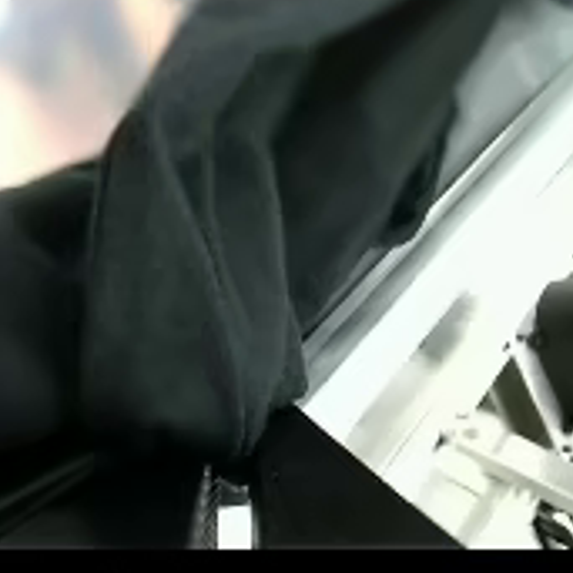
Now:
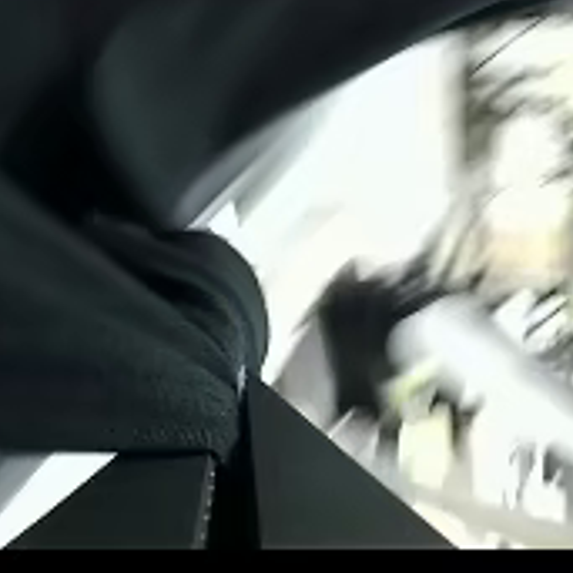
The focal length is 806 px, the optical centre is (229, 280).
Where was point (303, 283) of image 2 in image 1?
[517, 302]
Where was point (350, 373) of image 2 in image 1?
out of view
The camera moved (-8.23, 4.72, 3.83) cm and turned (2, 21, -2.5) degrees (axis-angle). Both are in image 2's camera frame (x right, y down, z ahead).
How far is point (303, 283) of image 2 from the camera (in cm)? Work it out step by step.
Match in image 1: (517, 302)
Lens distortion: small
Corrected for the turn = (517, 302) rotated by (-2, -21, 2.5) degrees = (209, 334)
Disparity in x = 209 - 303 = -94 px
Pixels from centre = 209 - 229 = -20 px
Depth = (focal length * move right - pixels from centre * move ahead) / disparity = (806 * (-8.23) - (-20) * 3.83) / (-94) = (-6633.38 - (-76.6)) / (-94) = -6556.78 / (-94) = 69.8 cm
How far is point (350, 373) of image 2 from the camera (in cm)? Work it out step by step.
Match in image 1: out of view, so can't triangulate
Estimated depth ~ 72.3 cm
